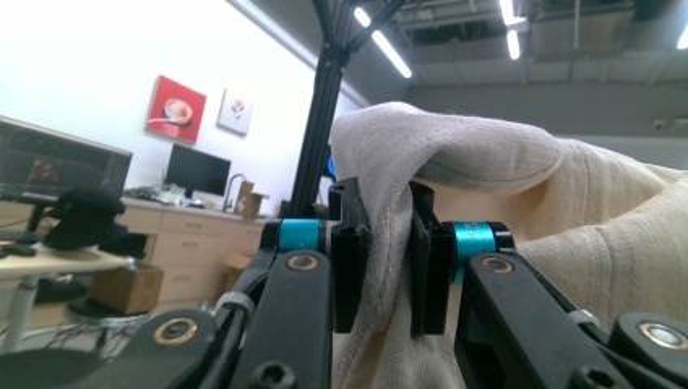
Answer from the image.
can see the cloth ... Yes
